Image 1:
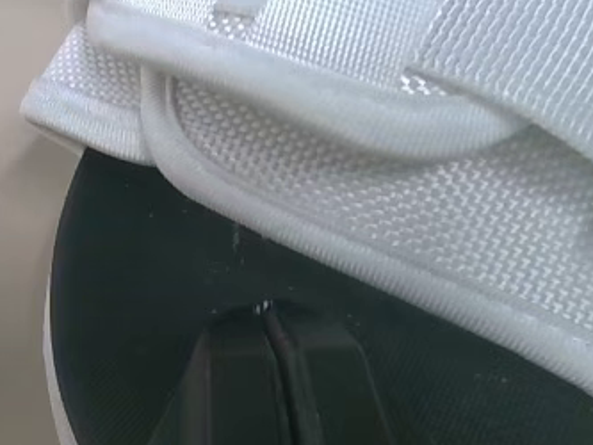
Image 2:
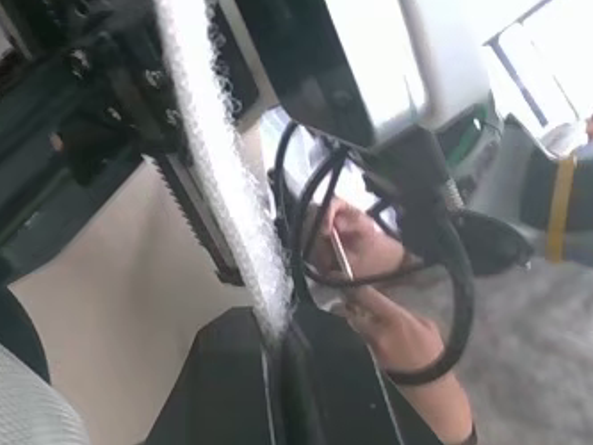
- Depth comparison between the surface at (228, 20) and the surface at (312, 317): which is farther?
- the surface at (228, 20)
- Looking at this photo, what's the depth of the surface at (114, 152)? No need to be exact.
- 6 inches
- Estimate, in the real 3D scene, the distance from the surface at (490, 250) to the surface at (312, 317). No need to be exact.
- 11 inches
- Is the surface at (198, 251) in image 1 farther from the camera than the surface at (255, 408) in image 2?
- yes
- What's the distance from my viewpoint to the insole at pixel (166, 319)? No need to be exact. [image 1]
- 4 inches
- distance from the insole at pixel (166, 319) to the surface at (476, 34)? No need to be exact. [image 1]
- 2 inches
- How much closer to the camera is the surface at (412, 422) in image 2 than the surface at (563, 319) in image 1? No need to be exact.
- 1 inch
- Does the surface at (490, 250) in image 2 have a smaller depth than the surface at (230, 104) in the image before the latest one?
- no
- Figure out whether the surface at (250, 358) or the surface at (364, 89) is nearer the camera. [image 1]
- the surface at (250, 358)
